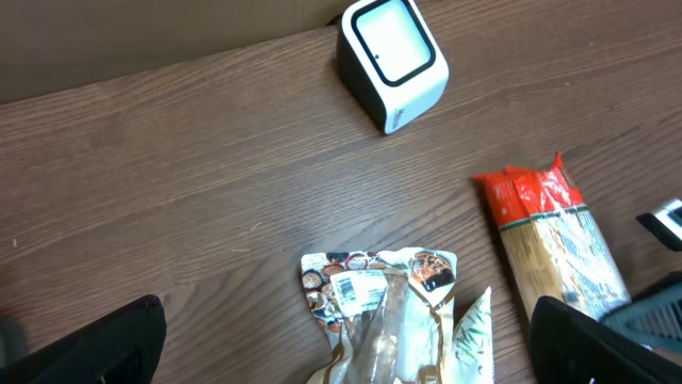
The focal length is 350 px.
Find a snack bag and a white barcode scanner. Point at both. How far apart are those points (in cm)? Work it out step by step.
Snack bag: pixel (565, 270), depth ≈ 33.1 cm
White barcode scanner: pixel (394, 73), depth ≈ 35.1 cm
Offset across the image ≈ 25.4 cm
Depth offset = 35.1 − 33.1 = 2.0 cm
Straight-line distance = √(offset across the image² + depth offset²) = √(25.4² + 2.0²) = 25.5 cm
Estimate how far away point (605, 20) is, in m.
0.491
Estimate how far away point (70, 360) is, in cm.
6.1
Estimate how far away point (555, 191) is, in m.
0.350
